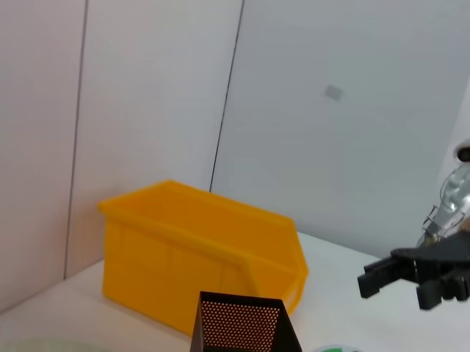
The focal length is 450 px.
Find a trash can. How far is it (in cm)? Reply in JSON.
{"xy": [192, 257], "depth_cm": 45.1}
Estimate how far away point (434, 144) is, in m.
0.747
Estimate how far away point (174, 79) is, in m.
0.661
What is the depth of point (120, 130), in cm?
57.1
